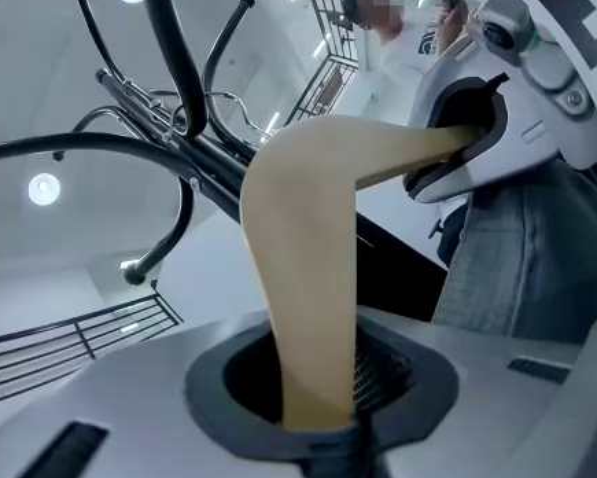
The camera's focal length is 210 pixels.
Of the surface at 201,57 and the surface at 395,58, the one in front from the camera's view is the surface at 395,58.
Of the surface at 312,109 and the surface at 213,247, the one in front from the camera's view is the surface at 213,247.
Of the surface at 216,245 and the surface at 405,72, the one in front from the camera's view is the surface at 405,72.
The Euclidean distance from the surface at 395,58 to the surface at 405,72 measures 0.08 metres.
